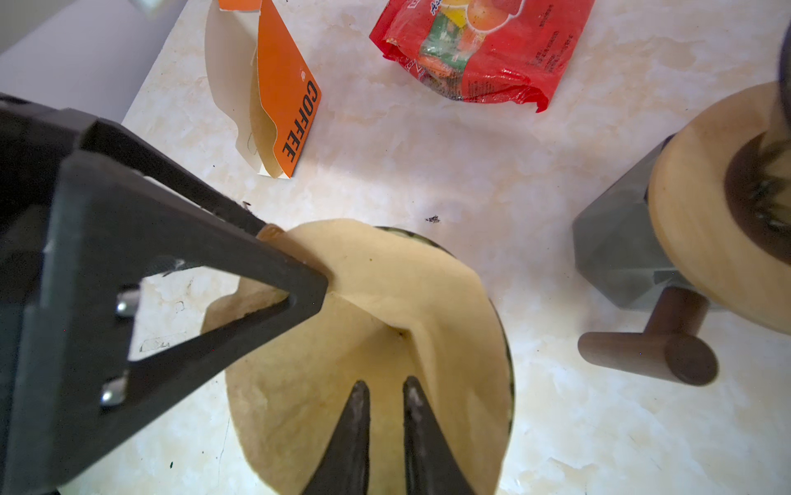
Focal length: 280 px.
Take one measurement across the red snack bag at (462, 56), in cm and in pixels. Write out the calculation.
Real span ≈ 17.9 cm
Endpoints: (384, 56), (571, 56)
Span in the image = 571 - 384 = 187 px
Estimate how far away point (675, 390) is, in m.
0.182
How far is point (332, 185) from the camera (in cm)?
30.0
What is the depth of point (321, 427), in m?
0.106
